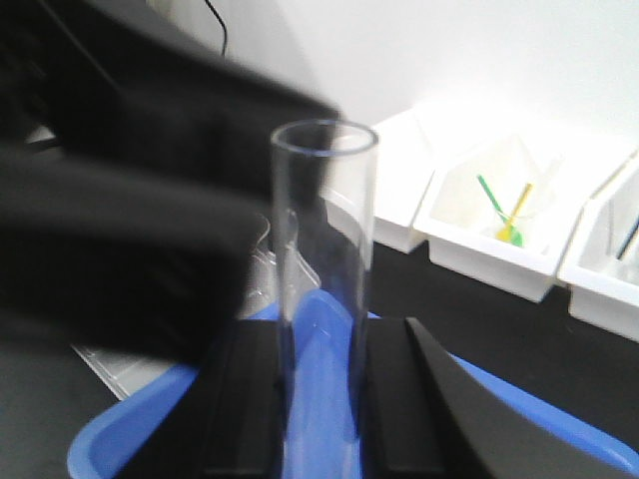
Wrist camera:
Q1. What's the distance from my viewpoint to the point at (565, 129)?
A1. 25.2 inches from the camera.

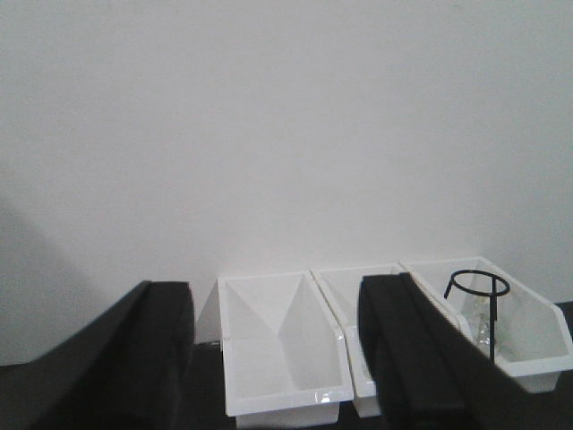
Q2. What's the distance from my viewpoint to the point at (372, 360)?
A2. 4.0 inches from the camera.

